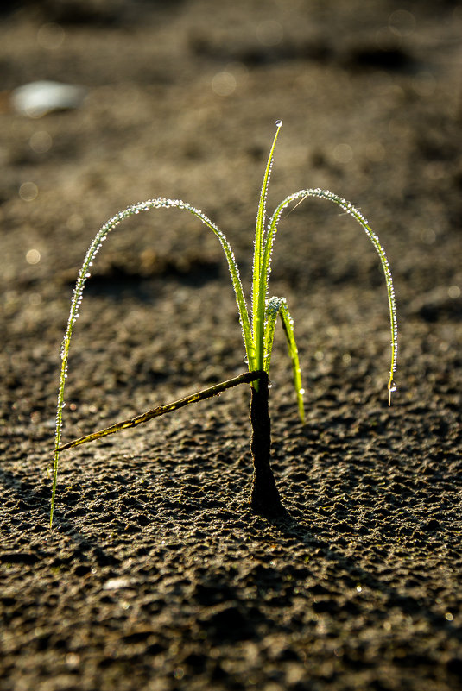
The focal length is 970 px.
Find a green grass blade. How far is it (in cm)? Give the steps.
Pixel: (86, 274)
Edges: (50, 525), (203, 215)
Size in the image = √((203 - 50)² + (525 - 215)²) = 346 px
Actual size ≈ 6.2 cm
Depth = focal length · actual size / size in the image = 970 · 6.2 / 346 = 17.4 cm
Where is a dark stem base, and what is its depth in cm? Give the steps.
Pixel: (262, 457)
Edges: (259, 380), (268, 516)
Size in the image = √((268 - 259)² + (516 - 380)²) = 136 px
Actual size ≈ 2.7 cm
Depth = focal length · actual size / size in the image = 970 · 2.7 / 136 = 19.3 cm
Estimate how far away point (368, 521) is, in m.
0.193
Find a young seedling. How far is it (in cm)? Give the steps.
Pixel: (250, 334)
Edges: (50, 524), (319, 189)
Size in the image = √((319 - 50)² + (524 - 189)²) = 430 px
Actual size ≈ 7.8 cm
Depth = focal length · actual size / size in the image = 970 · 7.8 / 430 = 17.6 cm
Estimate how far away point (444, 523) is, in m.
0.193
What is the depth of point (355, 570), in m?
0.175
